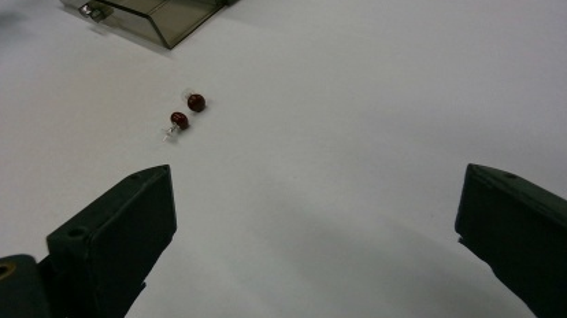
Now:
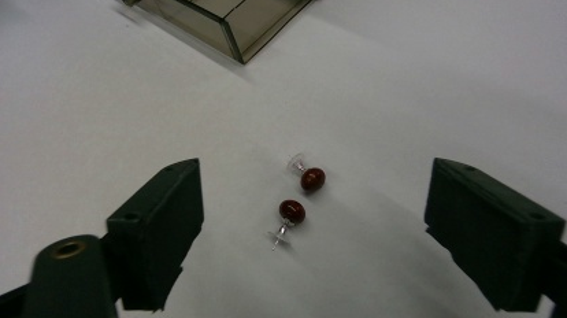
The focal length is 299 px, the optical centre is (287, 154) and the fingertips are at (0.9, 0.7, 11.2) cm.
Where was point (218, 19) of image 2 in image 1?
[144, 16]
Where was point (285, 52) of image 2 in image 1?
[201, 41]
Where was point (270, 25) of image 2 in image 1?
[191, 24]
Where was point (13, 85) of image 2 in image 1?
[10, 81]
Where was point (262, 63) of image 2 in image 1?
[183, 48]
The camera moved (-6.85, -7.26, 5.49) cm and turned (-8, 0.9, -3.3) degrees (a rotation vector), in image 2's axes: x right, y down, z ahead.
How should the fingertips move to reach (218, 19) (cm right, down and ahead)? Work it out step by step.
Same point in image 1: (144, 16)
Lens distortion: small
Without the rotation = (144, 16) rotated by (8, -0.9, 3.3) degrees = (136, -49)
Disparity in x = 136 − 218 = -82 px
Pixels from centre = 136 − 287 = -151 px
Depth = (focal length × move right − pixels from centre × move ahead) ÷ disparity = (299 × (-6.85) − (-151) × 5.49) ÷ (-82) = (-2048.15 − (-828.99)) ÷ (-82) = -1219.16 ÷ (-82) = 14.9 cm
Right of the camera = (x − centre x) × depth ÷ focal length = (218 − 287) × 14.9 ÷ 299 = -3.4 cm
Down from the camera = (y − centre y) × depth ÷ focal length = (19 − 154) × 14.9 ÷ 299 = -6.7 cm
From the fingertips = (right, down, depth) − fingertips = (-3.4, -6.7, 14.9) − (0.9, 0.7, 11.2) = (-4.3, -7.4, 3.7) cm
Between the fingers? no
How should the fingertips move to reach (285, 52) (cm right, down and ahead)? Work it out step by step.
Same point in image 1: (201, 41)
Lens distortion: small
Without the rotation = (201, 41) rotated by (8, -0.9, 3.3) degrees = (198, -16)
Disparity in x = 198 − 285 = -87 px
Pixels from centre = 198 − 287 = -89 px
Depth = (focal length × move right − pixels from centre × move ahead) ÷ disparity = (299 × (-6.85) − (-89) × 5.49) ÷ (-87) = (-2048.15 − (-488.61)) ÷ (-87) = -1559.54 ÷ (-87) = 17.9 cm
Right of the camera = (x − centre x) × depth ÷ focal length = (285 − 287) × 17.9 ÷ 299 = -0.1 cm
Down from the camera = (y − centre y) × depth ÷ focal length = (52 − 154) × 17.9 ÷ 299 = -6.1 cm
From the fingertips = (right, down, depth) − fingertips = (-0.1, -6.1, 17.9) − (0.9, 0.7, 11.2) = (-1.0, -6.8, 6.7) cm
Between the fingers? no
